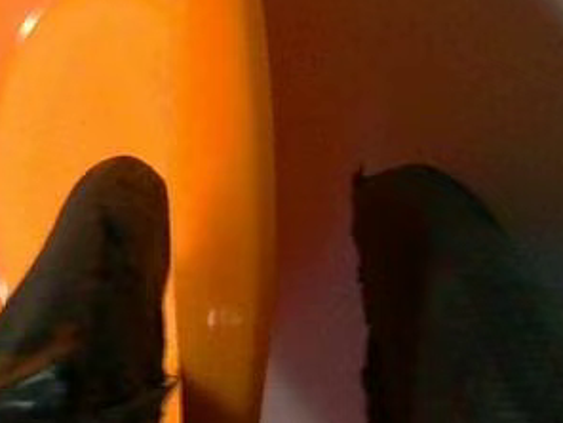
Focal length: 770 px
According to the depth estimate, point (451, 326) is 0.073 m from the camera.
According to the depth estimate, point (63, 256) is 0.072 m from the camera.
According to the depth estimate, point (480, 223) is 0.086 m from the camera.
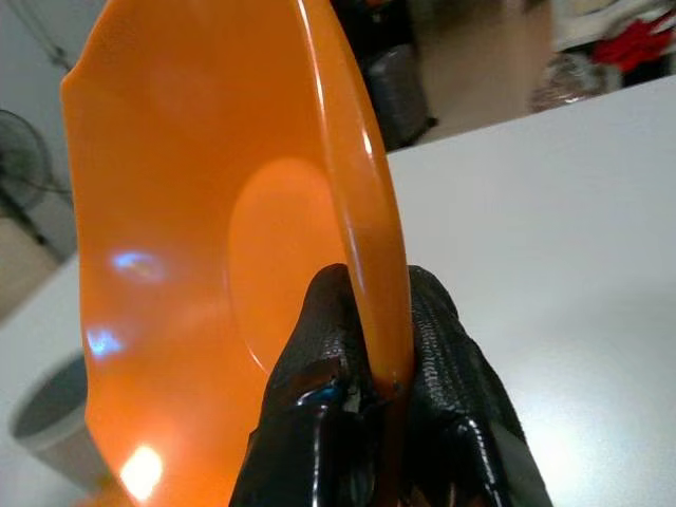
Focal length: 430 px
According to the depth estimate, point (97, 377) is 0.187 m from the camera.
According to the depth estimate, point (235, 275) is 0.177 m from the camera.
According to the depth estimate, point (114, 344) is 0.187 m from the camera.
